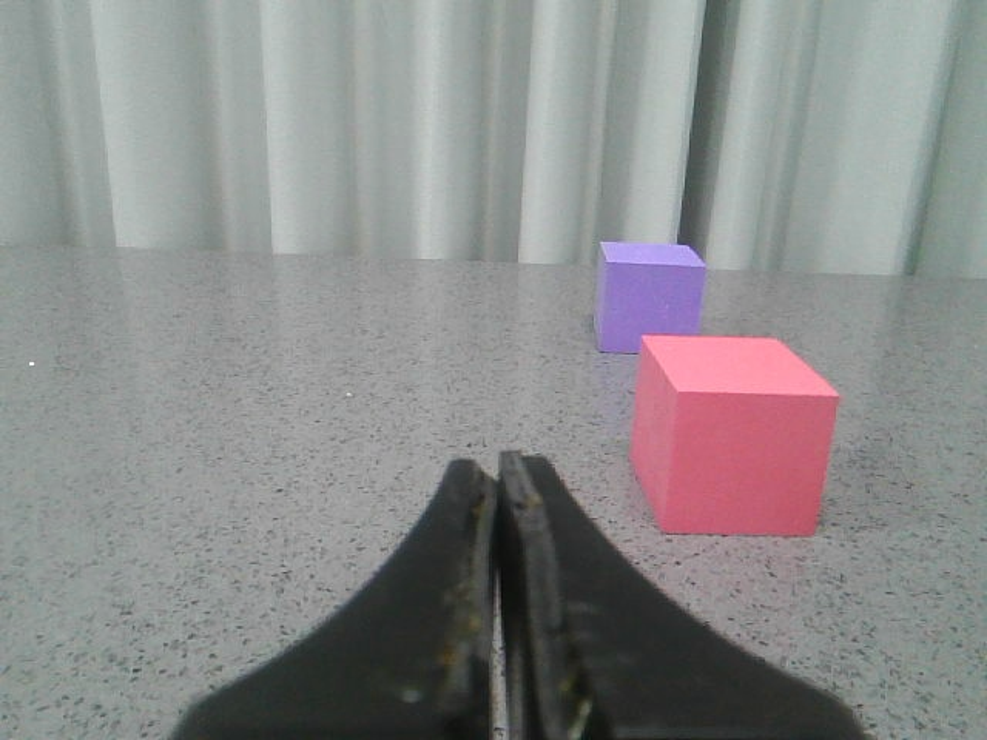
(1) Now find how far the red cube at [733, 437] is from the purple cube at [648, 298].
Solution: approximately 20.1 centimetres
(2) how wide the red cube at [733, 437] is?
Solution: approximately 8.2 centimetres
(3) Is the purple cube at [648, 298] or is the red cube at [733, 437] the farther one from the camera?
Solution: the purple cube
